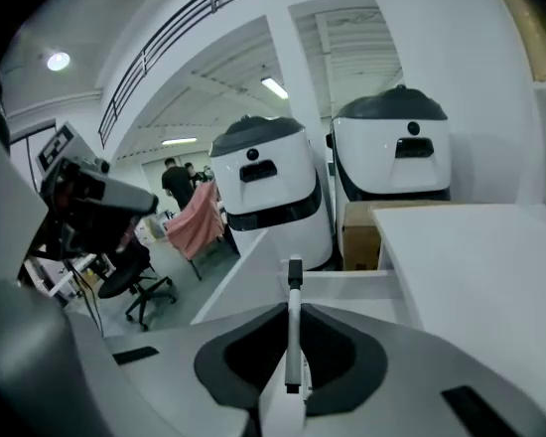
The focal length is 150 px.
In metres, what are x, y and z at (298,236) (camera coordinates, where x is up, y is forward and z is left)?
(-0.096, 0.768, -0.132)

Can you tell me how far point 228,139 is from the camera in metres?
0.64

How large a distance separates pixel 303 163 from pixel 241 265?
0.59 meters

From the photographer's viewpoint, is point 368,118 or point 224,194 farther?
point 224,194

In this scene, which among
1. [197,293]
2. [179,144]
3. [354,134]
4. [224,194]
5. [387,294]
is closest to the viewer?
[387,294]

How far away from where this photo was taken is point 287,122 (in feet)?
2.09

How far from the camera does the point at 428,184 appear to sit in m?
0.41

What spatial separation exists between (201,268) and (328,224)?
1750mm

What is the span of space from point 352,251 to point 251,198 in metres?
0.51

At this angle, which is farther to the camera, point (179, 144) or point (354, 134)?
point (179, 144)

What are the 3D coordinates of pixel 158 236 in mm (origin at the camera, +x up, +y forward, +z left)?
(-456, 3690, 3202)

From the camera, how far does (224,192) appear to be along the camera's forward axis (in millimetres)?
746

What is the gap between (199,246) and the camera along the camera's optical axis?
144.4 cm

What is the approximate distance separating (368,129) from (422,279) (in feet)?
1.87

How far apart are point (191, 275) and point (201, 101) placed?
130.84 inches

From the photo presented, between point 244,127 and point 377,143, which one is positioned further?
point 244,127

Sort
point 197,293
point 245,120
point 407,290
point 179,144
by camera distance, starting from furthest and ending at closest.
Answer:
point 179,144 → point 197,293 → point 245,120 → point 407,290

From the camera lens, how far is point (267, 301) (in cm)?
26.4

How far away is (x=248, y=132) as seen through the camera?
0.61 metres

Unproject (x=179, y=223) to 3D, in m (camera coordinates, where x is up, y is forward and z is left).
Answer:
(-0.042, 1.372, 0.922)

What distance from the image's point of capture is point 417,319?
6.5 cm

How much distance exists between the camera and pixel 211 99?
2701 mm

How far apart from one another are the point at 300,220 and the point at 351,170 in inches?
13.39
